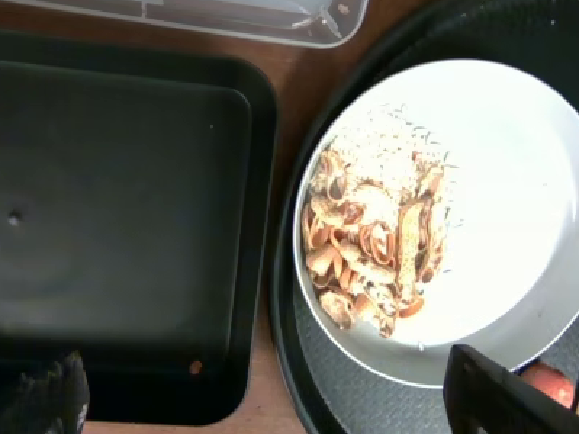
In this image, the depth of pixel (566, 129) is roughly 27.5 centimeters.
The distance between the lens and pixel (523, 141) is 28.2 centimeters.
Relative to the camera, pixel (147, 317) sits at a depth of 27.0 centimeters.
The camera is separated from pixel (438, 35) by 26.8 centimeters.
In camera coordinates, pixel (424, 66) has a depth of 25.2 centimeters.
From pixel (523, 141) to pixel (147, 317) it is 24.3 centimeters.
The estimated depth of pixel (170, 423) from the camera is 24.9 centimeters.
